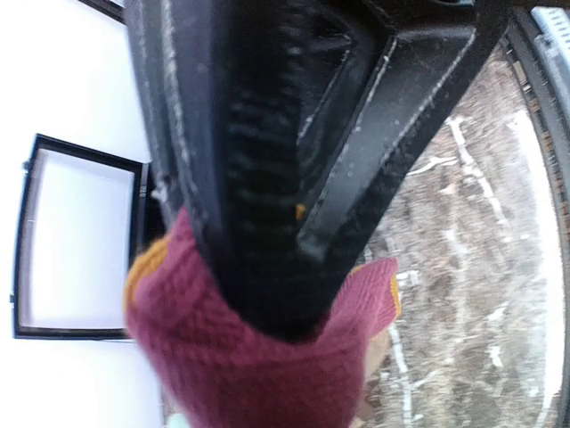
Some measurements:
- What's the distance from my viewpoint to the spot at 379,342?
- Around 13.2 inches
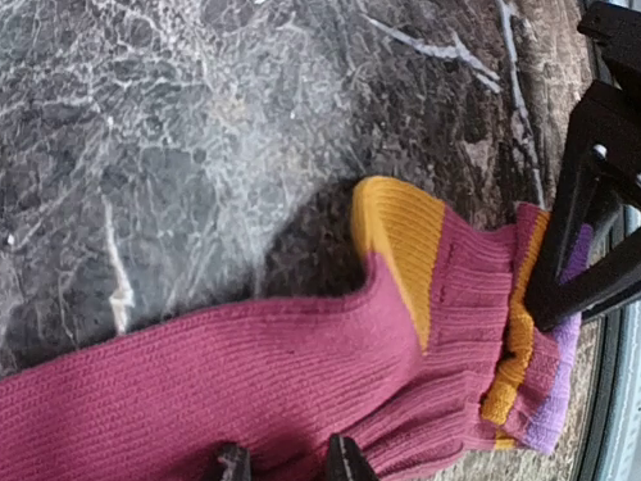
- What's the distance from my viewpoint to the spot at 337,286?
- Around 4.5 inches
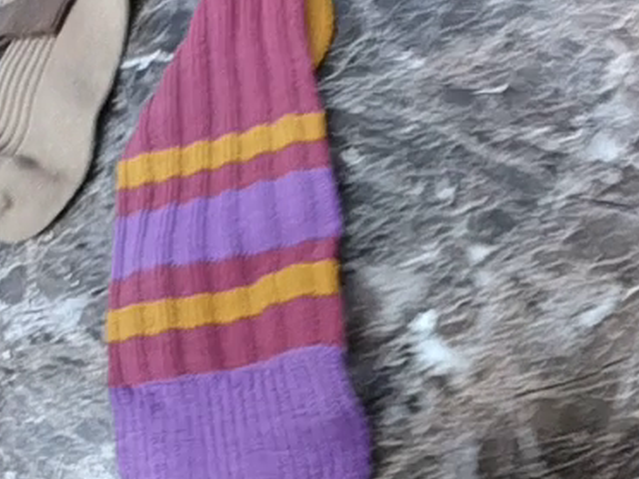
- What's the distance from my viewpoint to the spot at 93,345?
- Around 7.3 inches
